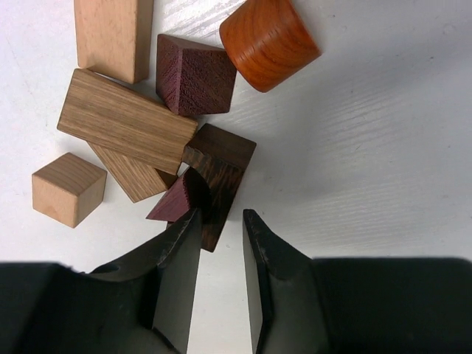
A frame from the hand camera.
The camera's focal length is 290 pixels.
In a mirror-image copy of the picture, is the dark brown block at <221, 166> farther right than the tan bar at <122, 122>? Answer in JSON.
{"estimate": "no"}
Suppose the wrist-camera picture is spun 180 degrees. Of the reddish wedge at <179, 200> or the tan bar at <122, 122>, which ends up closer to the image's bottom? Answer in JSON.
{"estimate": "the tan bar"}
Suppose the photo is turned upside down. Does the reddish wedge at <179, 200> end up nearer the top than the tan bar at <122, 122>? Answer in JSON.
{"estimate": "yes"}
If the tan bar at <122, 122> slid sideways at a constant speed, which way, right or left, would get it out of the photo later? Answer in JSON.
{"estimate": "right"}
